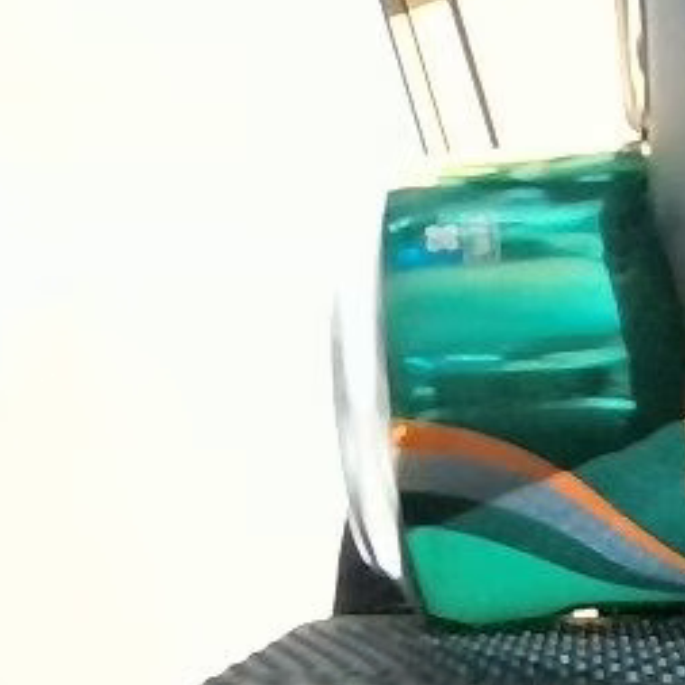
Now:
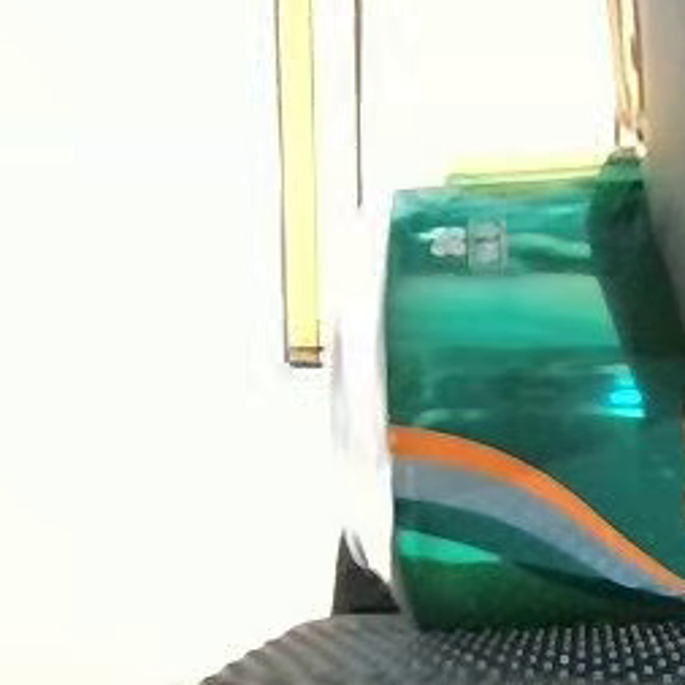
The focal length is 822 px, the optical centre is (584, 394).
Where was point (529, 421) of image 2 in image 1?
moved
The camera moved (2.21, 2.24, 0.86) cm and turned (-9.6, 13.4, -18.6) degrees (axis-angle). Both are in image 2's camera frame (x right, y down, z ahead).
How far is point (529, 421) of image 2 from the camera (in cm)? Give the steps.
Same point in image 1: it moved, so can't triangulate
Estimated depth ~ 7.7 cm
